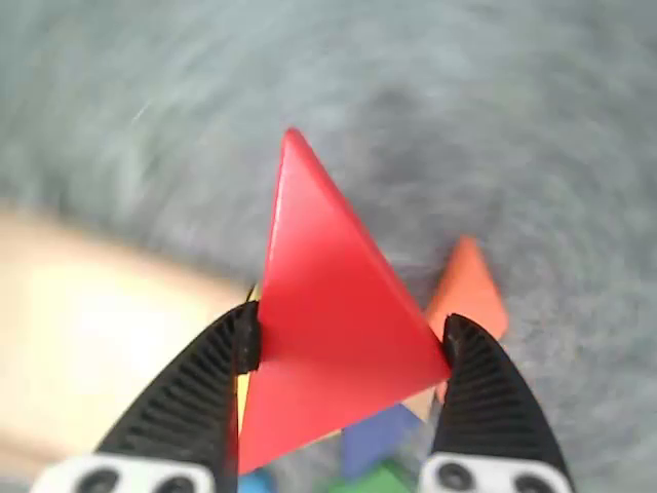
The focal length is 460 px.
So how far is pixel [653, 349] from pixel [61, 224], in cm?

Best guess: 22.2 centimetres.

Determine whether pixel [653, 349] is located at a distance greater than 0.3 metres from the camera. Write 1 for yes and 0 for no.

0

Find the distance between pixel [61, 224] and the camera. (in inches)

Around 6.4 inches.

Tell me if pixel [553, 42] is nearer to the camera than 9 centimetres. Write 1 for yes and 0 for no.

0

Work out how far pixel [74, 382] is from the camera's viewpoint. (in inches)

Approximately 7.5 inches.

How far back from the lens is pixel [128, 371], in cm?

Its depth is about 18.7 centimetres.

